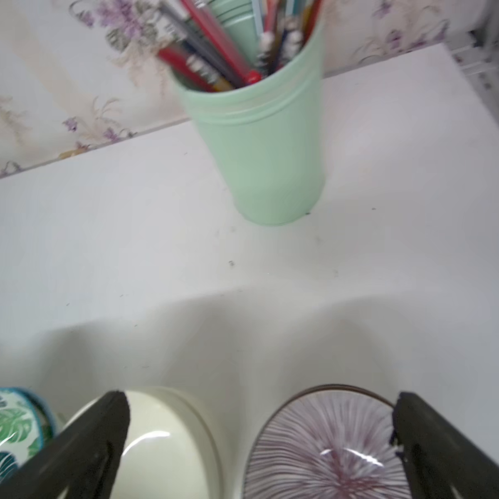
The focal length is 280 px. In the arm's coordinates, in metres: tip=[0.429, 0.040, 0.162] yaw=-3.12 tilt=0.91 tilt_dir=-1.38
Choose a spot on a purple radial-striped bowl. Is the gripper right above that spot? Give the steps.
Purple radial-striped bowl: pixel (322, 453)
Spot straight below the gripper: (284, 397)
Gap right in the image ≈ 0.019 m
Gap up in the image ≈ -0.033 m
Image right, in the arm's axes = (cos(yaw), sin(yaw)) = (cos(-3.12), sin(-3.12)) = (-1.000, -0.022)
Image up, in the arm's axes = (-sin(yaw), cos(yaw)) = (0.022, -1.000)
Move = gap right * image right + gap up * image up = 0.019 * (-1.000, -0.022) + (-0.033) * (0.022, -1.000) = (-0.020, 0.033) m
Goal = tip + move = (0.429, 0.040) + (-0.020, 0.033) = (0.409, 0.073) m
Length of the move = sqrt((-0.020)^2 + 0.033^2) = 0.039 m
Lined up (within 0.02 m)? 0.039 >= 0.02, so no
